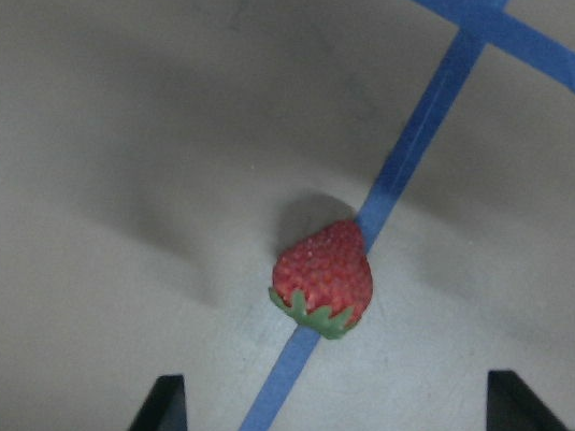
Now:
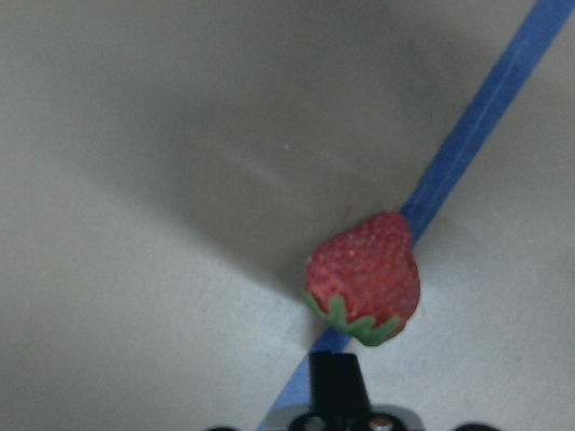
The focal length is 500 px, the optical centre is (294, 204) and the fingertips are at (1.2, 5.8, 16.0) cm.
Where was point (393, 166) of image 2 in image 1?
[345, 180]
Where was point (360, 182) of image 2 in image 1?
[318, 195]
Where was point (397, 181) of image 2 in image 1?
[349, 193]
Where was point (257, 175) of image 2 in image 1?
[227, 194]
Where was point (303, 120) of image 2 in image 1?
[265, 145]
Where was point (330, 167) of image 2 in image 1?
[291, 183]
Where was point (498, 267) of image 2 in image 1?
[444, 267]
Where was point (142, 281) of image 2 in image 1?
[127, 293]
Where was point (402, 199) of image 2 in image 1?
[355, 209]
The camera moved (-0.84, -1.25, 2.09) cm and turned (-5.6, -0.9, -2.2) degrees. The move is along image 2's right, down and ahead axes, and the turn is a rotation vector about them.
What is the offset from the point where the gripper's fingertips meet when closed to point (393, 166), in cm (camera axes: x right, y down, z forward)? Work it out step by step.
Same point in image 1: (345, 180)
Lens distortion: small
Without the rotation = (345, 180) rotated by (5.6, 0.9, 2.2) degrees = (355, 133)
Shift in x = 355 - 393 = -38 px
Pixels from centre = 355 - 294 = 61 px
Depth = (focal length × move right - pixels from centre × move ahead) / shift = (500 × (-0.84) - 61 × 2.09) / (-38) = (-420 - 127.49) / (-38) = -547.49 / (-38) = 14.4 cm
Right of the camera = (x - centre x) × depth / focal length = (393 - 294) × 14.4 / 500 = 2.9 cm
Down from the camera = (y - centre y) × depth / focal length = (166 - 204) × 14.4 / 500 = -1.1 cm
Offset = (right, down, depth) - fingertips = (2.9, -1.1, 14.4) - (1.2, 5.8, 16.0) = (1.7, -6.9, -1.6) cm
Between the fingers? no
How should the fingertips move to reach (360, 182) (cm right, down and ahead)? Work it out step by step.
Same point in image 1: (318, 195)
Lens distortion: small
Without the rotation = (318, 195) rotated by (5.6, 0.9, 2.2) degrees = (327, 147)
Shift in y = 147 - 182 = -35 px
Pixels from centre = 147 - 204 = -57 px
Depth = (focal length × move down - pixels from centre × move ahead) / shift = (500 × (-1.25) - (-57) × 2.09) / (-35) = (-625 - (-119.13)) / (-35) = -505.87 / (-35) = 14.5 cm
Right of the camera = (x - centre x) × depth / focal length = (360 - 294) × 14.5 / 500 = 1.9 cm
Down from the camera = (y - centre y) × depth / focal length = (182 - 204) × 14.5 / 500 = -0.6 cm
Offset = (right, down, depth) - fingertips = (1.9, -0.6, 14.5) - (1.2, 5.8, 16.0) = (0.7, -6.4, -1.5) cm
Between the fingers? no
